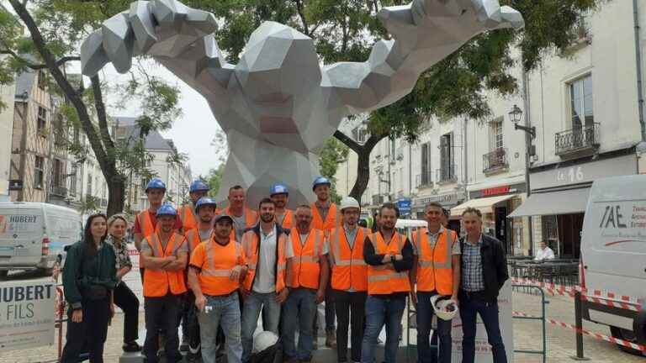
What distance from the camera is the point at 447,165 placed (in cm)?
2662

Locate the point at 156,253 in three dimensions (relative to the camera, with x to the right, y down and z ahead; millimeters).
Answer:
(-1446, 626, 4805)

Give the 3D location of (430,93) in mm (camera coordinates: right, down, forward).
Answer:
(1735, -1422, 8930)

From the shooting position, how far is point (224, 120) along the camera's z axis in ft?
19.4

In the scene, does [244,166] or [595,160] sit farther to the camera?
[595,160]

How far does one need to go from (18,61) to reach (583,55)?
587 inches

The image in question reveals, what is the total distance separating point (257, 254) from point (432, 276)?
5.17 ft

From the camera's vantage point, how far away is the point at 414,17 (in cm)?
496

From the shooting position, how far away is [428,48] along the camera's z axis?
5219mm

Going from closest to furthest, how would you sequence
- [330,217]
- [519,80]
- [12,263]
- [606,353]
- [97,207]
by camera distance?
[330,217] → [606,353] → [97,207] → [12,263] → [519,80]

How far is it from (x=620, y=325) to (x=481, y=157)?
1655 centimetres

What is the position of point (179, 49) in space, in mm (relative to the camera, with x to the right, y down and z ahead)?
(-1340, -1230, 5160)

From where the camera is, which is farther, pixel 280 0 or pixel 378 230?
pixel 280 0

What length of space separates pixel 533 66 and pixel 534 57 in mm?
320

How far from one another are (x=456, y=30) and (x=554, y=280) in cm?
1074

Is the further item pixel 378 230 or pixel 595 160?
pixel 595 160

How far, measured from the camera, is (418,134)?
10.9 metres

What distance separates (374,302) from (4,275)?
1426 centimetres

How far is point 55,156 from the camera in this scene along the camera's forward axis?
32.4 meters

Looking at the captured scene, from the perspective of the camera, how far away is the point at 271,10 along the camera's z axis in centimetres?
1056

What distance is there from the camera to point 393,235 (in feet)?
16.5

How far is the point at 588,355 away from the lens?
695 cm

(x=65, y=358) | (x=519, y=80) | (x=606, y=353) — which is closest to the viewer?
(x=65, y=358)
